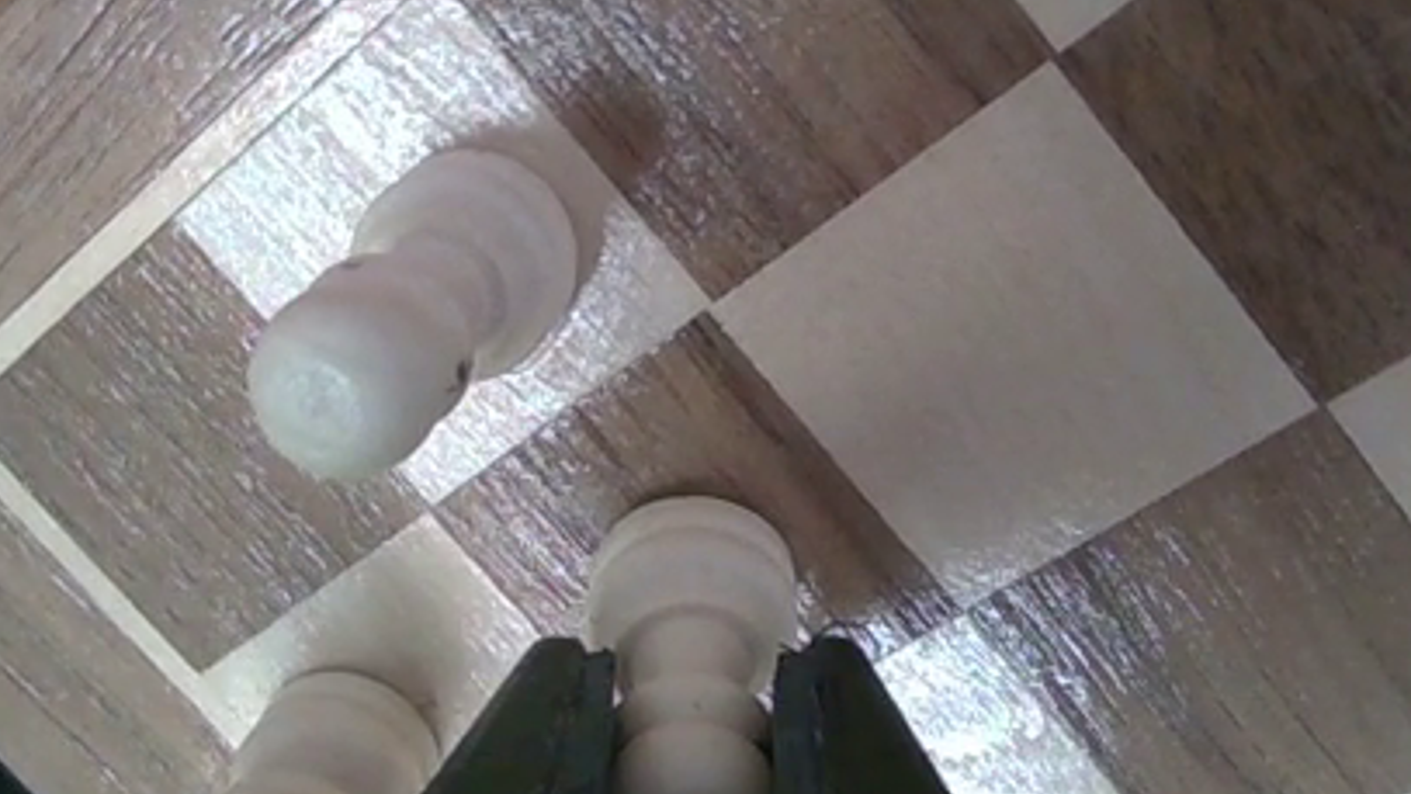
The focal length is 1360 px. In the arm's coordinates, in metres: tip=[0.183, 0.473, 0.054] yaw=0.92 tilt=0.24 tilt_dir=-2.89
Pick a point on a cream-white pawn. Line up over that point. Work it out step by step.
Cream-white pawn: pixel (691, 598)
Where the gripper would land: (703, 714)
Gap right in the image: about -0.002 m
Gap up in the image: about 0.009 m
Image right, in the arm's axes = (cos(yaw), sin(yaw)) = (cos(0.92), sin(0.92)) = (0.606, 0.796)
Image up, in the arm's axes = (-sin(yaw), cos(yaw)) = (-0.796, 0.606)
Move = gap right * image right + gap up * image up = -0.002 * (0.606, 0.796) + 0.009 * (-0.796, 0.606) = (-0.008, 0.004) m
Goal = tip + move = (0.183, 0.473) + (-0.008, 0.004) = (0.175, 0.477) m
Length of the move = sqrt((-0.008)^2 + 0.004^2) = 0.009 m
Lined up before the move (within 0.02 m)? 0.009 < 0.02, so yes
